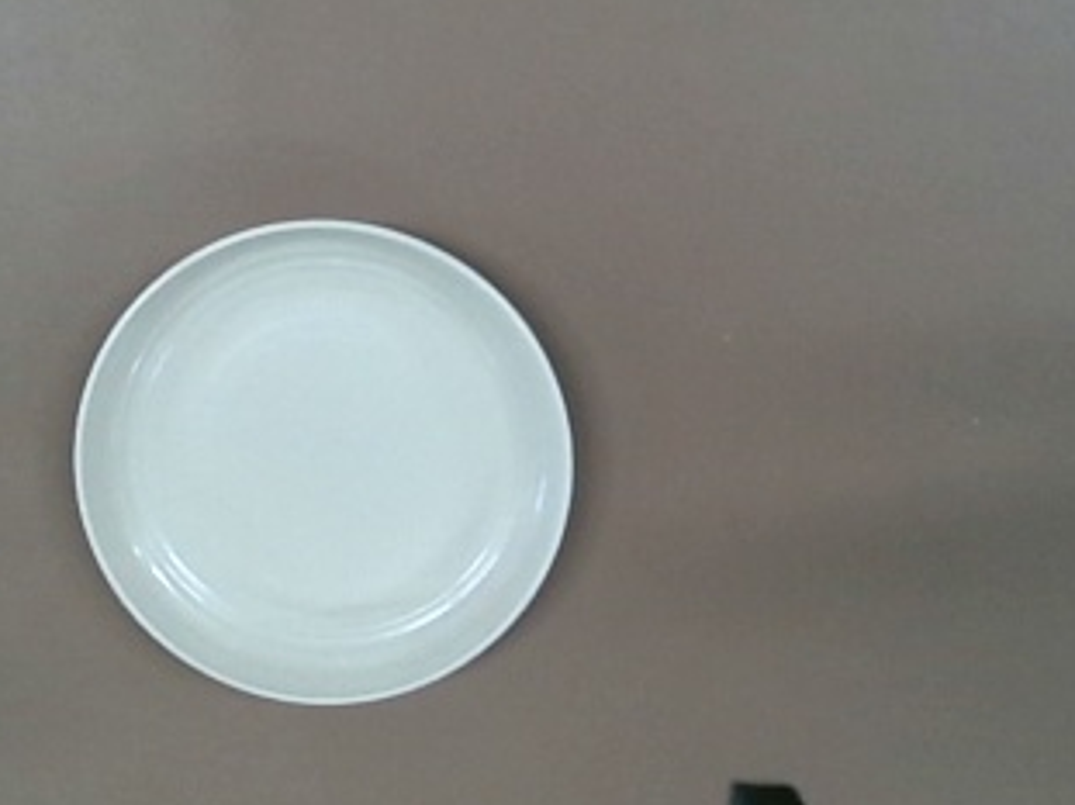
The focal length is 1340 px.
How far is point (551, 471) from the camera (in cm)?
53.5
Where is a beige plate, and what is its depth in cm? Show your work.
Location: (326, 464)
Edge pixels: (74, 462), (575, 462)
Apparent span = 575 − 74 = 501 px
Real span ≈ 20.0 cm
Depth = focal length × real span / apparent span = 1340 × 20.0 / 501 = 53.5 cm
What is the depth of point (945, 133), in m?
0.530
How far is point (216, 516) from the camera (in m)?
0.558
